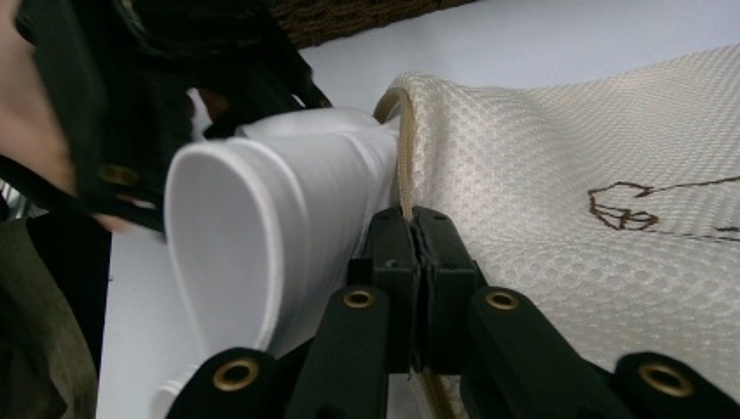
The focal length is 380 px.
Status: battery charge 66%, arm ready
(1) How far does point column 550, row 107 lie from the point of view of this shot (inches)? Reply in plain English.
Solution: That's 9.3 inches.
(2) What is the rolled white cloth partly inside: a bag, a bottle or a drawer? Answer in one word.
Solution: Bag
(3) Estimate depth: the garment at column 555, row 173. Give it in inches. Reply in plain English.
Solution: Depth: 7.3 inches.
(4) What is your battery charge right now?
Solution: 66%
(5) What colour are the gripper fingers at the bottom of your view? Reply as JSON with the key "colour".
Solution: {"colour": "black"}
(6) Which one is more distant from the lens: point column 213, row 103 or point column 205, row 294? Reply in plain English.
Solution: Point column 213, row 103 is further.
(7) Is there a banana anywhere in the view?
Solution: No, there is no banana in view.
